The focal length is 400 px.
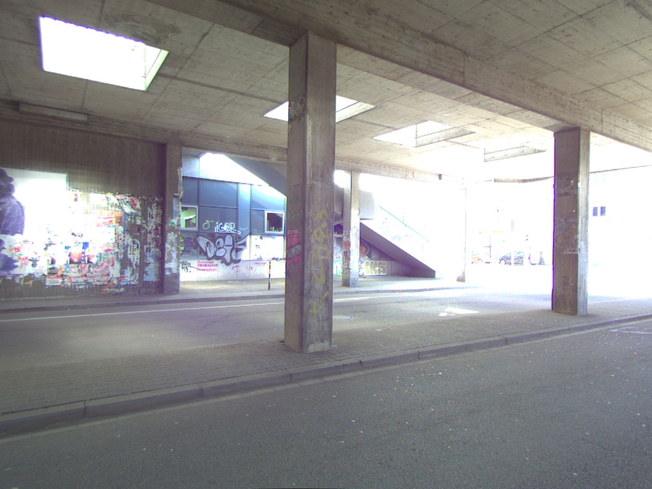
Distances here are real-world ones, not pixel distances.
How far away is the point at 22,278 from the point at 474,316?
11.1 metres

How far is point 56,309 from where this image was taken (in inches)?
354

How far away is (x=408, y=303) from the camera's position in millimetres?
10970

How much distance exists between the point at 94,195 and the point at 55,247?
1.72 meters

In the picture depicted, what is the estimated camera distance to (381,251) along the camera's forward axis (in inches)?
864

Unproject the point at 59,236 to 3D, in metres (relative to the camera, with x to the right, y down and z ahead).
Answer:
(-7.30, -0.22, 10.57)

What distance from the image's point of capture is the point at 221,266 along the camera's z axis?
55.0 feet

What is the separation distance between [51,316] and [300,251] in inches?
239

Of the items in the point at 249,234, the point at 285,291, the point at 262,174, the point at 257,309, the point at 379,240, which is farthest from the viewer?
the point at 379,240

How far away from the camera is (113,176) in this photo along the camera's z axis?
11.3 m

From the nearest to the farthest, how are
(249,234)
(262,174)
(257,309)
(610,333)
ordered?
1. (610,333)
2. (257,309)
3. (262,174)
4. (249,234)

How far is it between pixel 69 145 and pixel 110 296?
4.14m

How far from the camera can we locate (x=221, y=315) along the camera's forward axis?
856 cm

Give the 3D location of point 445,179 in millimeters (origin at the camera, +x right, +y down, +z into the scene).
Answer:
(5611, -2963, 19308)

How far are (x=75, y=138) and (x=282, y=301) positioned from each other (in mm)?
8942

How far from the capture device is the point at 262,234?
58.6ft

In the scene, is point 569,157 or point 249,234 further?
point 249,234

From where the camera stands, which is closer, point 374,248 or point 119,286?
point 119,286

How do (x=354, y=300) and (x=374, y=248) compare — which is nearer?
(x=354, y=300)

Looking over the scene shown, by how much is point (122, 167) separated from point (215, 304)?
16.1 ft

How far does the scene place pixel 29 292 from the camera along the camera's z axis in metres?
10.2

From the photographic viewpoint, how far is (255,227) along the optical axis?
17654 millimetres

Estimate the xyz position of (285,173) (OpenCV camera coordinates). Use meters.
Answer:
(-0.55, -0.94, 5.48)
